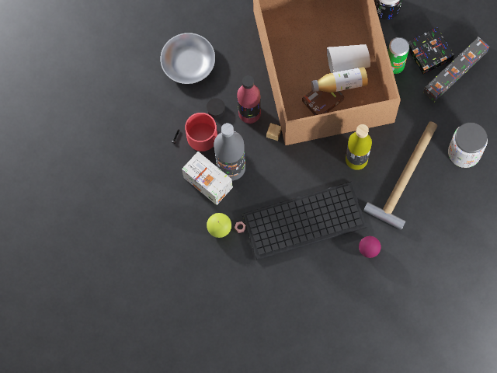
Planning a pinch grasp: is the bowl narrower than the 9cm finger gap?
a: Yes
b: No
Answer: b
Please tell me the depth of the bottle located at <230, 152> as seen from the camera.
a: 317cm
b: 495cm
Answer: a
